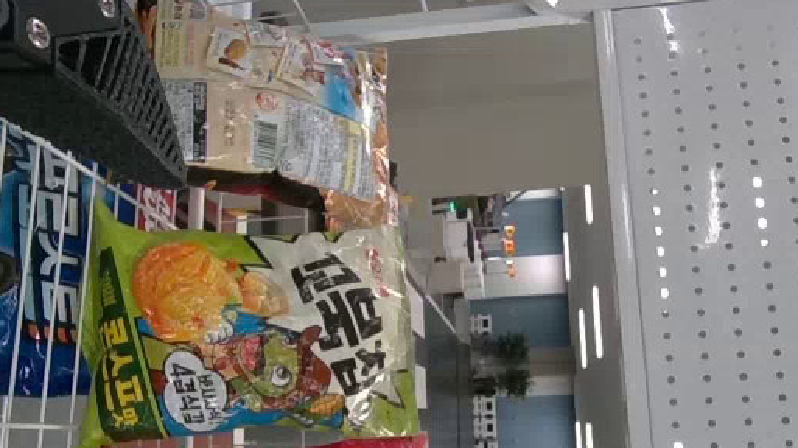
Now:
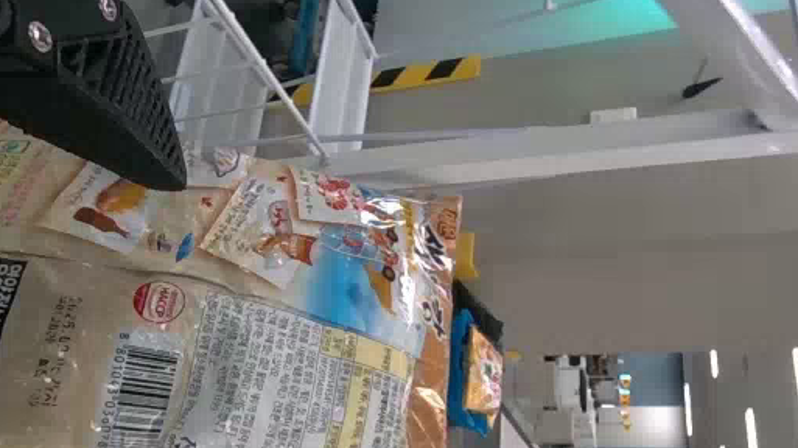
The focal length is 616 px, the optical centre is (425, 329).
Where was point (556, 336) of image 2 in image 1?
[443, 182]
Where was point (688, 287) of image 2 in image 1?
[552, 131]
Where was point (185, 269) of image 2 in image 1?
[272, 86]
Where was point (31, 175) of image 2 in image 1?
[190, 40]
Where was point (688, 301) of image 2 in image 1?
[552, 143]
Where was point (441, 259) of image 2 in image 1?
[379, 84]
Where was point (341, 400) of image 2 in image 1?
[345, 148]
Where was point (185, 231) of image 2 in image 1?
[268, 68]
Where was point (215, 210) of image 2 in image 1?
[278, 58]
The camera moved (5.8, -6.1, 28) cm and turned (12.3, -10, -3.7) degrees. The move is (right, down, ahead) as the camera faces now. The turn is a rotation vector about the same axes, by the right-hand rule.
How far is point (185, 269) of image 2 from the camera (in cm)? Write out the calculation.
Same point in image 1: (272, 86)
Lens distortion: small
Corrected for the turn = (272, 86) rotated by (-12.3, 10, 3.7) degrees = (399, 228)
Shift in x = 399 - 185 = 214 px
Pixels from centre = 399 - 425 = -26 px
Depth = (focal length * move right - pixels from centre * move ahead) / shift = (616 * 5.8 - (-26) * 28) / 214 = (3572.8 - (-728)) / 214 = 4300.8 / 214 = 20.1 cm
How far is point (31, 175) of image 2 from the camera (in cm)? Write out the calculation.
Same point in image 1: (190, 40)
Lens distortion: small
Corrected for the turn = (190, 40) rotated by (-12.3, 10, 3.7) degrees = (332, 188)
Shift in x = 332 - 31 = 301 px
Pixels from centre = 332 - 425 = -93 px
Depth = (focal length * move right - pixels from centre * move ahead) / shift = (616 * 5.8 - (-93) * 28) / 301 = (3572.8 - (-2604)) / 301 = 6176.8 / 301 = 20.5 cm
